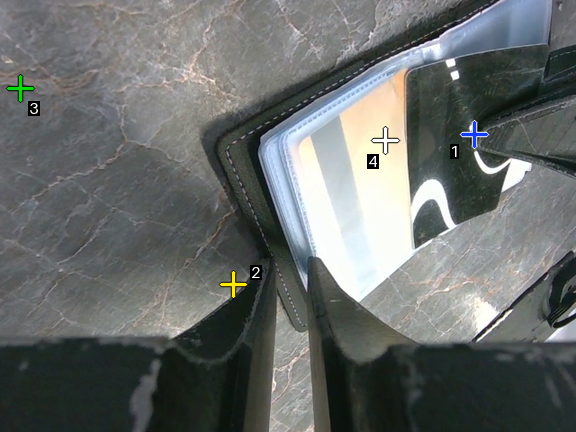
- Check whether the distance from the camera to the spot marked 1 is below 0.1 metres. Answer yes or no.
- no
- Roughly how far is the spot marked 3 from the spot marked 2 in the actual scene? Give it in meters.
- 0.090 metres
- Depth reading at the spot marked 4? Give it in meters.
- 0.145 metres
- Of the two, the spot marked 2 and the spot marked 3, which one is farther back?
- the spot marked 2
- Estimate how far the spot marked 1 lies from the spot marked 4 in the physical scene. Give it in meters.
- 0.047 metres
